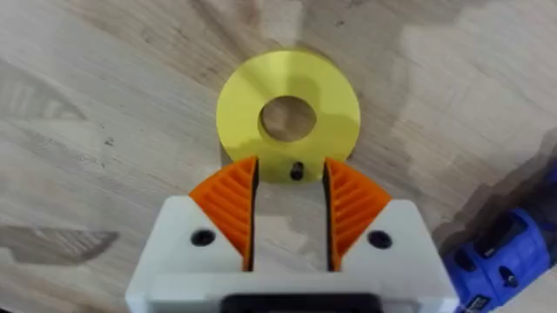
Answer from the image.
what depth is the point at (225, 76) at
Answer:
20.1 centimeters
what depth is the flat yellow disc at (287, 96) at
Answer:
20.2 centimeters
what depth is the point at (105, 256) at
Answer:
27.4 centimeters
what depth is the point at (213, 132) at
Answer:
21.8 centimeters
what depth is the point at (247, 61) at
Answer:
18.1 centimeters
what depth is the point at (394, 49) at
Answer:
18.9 centimeters
